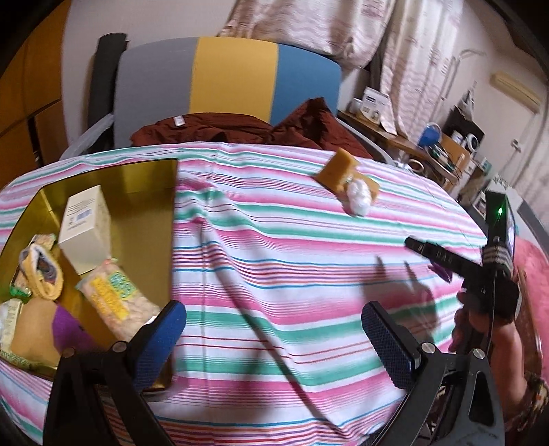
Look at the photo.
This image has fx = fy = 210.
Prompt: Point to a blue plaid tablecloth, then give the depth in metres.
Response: Not in frame.

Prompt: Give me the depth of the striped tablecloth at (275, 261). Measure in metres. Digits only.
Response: 0.231

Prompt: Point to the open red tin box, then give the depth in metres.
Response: Open red tin box not found.

